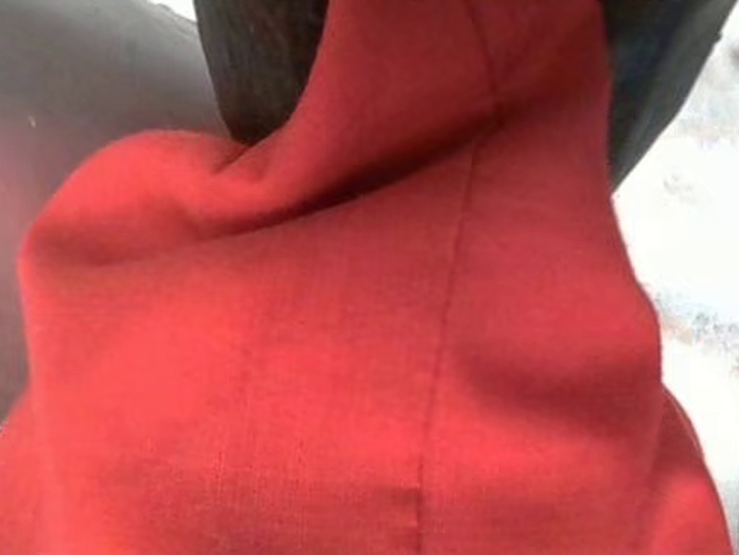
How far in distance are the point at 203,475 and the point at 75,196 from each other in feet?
0.110

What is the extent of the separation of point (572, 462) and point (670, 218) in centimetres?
65.9

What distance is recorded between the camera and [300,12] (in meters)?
0.058

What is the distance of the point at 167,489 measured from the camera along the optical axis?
0.061m

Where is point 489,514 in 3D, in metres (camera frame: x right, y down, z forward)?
(0.011, 0.021, 0.058)

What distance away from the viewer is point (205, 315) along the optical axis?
6.1cm

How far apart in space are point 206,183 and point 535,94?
0.099 ft

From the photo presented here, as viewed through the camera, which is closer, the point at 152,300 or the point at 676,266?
the point at 152,300

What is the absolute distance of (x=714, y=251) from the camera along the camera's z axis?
65.5cm

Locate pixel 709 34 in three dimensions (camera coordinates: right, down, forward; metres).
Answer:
(0.030, -0.022, 0.061)

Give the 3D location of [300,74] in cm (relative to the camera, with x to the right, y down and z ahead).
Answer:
(-0.6, -1.9, 6.2)

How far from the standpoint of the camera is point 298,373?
0.194ft

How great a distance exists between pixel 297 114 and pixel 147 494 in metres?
0.037

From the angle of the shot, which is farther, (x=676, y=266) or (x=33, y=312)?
(x=676, y=266)

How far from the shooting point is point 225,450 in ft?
0.195

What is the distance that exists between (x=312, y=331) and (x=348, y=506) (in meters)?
0.016

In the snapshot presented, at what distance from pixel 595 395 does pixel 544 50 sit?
30mm

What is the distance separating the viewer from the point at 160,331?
6.2cm

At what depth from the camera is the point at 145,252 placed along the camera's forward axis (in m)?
0.068

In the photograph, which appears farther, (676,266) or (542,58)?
(676,266)

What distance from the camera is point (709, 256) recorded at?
0.657 metres
